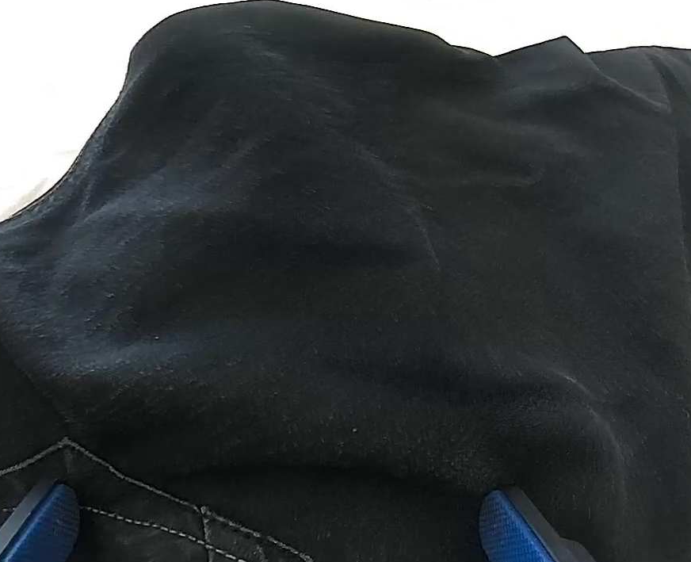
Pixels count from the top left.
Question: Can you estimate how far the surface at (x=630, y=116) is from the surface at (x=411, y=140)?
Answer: About 11.9 centimeters

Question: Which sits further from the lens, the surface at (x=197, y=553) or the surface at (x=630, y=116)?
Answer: The surface at (x=630, y=116)

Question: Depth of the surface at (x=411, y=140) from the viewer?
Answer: About 16.1 centimeters

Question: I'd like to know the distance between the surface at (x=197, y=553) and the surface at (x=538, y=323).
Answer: About 11.5 centimeters

